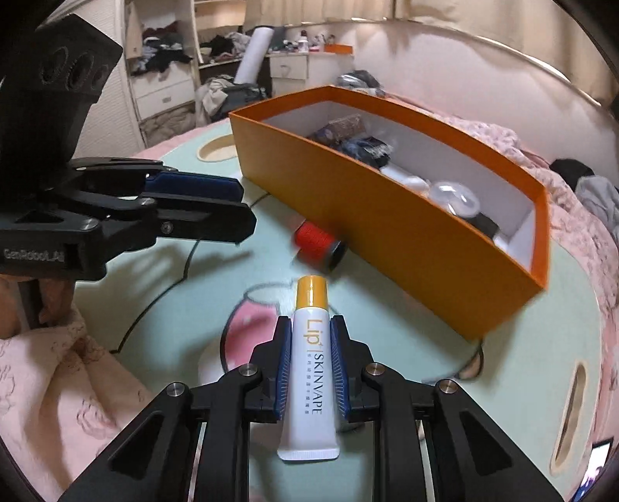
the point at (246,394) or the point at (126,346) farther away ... The point at (126,346).
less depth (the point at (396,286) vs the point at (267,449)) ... The point at (267,449).
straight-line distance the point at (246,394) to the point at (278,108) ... 8.9 in.
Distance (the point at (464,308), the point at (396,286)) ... 1.8 in.
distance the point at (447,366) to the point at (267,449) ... 4.1 in.
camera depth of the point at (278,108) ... 7.8 in.
